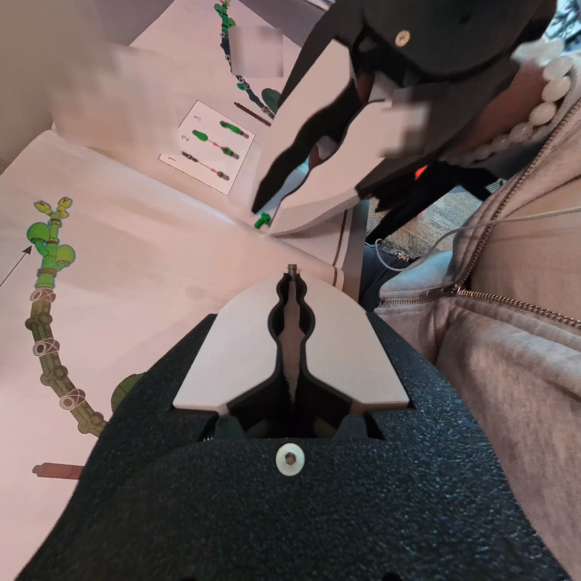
What depth does the camera see the grey zipped hoodie at (503, 361) at, in centimetres?
Answer: 13.4 cm.
Please report the distance between the lens and the point at (362, 327). [centimetres]
Answer: 8.8 cm.
distance the grey zipped hoodie at (503, 361) and the point at (339, 180)
[centimetres]
Answer: 13.3 cm.
Depth comparison between the point at (365, 46) and the point at (203, 80): which is farther?
Answer: The point at (203, 80).
I'd like the distance from the camera to the point at (214, 157). [centimetres]
Answer: 15.4 cm.
Are the camera and the point at (346, 49) separated by more than 9 cm? (yes/no)
Answer: Yes.
30 cm — is the point at (538, 519) closer than that to the camera? (yes/no)
Answer: Yes.
Determine the distance from the point at (346, 49) to the point at (538, 519). [centimetres]
Answer: 24.2 cm.
